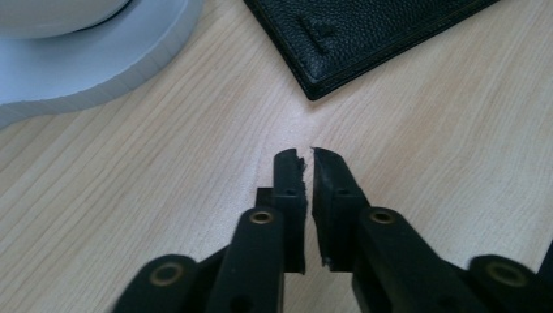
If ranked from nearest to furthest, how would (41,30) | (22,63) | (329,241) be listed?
1. (329,241)
2. (41,30)
3. (22,63)

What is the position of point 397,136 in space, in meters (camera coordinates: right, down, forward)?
(0.063, -0.010, 0.146)

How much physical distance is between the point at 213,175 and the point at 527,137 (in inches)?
6.39

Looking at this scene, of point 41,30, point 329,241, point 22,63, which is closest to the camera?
point 329,241

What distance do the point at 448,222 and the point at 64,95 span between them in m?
0.203

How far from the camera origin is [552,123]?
145 millimetres

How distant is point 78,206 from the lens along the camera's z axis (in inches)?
5.64

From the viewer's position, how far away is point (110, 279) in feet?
0.437

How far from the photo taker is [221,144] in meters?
0.149

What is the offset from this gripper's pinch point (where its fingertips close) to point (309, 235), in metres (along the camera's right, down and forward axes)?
(0.004, 0.027, 0.009)

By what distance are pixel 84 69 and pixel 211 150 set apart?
83 millimetres

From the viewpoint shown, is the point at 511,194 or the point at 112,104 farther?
the point at 112,104

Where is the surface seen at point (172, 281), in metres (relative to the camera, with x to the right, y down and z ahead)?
(-0.020, 0.024, 0.054)

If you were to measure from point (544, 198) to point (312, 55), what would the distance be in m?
0.134

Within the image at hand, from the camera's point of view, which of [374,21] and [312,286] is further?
[374,21]

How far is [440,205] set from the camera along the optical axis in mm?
136

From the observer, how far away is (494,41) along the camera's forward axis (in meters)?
0.159

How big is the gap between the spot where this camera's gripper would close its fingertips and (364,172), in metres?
0.045

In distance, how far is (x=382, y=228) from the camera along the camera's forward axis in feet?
0.216

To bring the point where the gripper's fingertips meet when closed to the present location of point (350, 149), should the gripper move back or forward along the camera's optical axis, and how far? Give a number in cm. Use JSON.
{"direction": "forward", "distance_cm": 3.3}

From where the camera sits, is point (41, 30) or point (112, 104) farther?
point (112, 104)

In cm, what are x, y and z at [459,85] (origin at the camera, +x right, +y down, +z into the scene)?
(10.1, -3.8, 15.3)

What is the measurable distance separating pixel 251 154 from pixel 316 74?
0.054 m

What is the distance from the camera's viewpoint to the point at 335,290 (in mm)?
128

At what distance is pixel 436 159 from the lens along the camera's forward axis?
0.142 m

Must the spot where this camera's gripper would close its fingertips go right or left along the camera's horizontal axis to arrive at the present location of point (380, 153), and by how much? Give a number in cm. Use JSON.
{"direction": "right", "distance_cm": 4.3}

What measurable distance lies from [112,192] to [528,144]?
214 mm
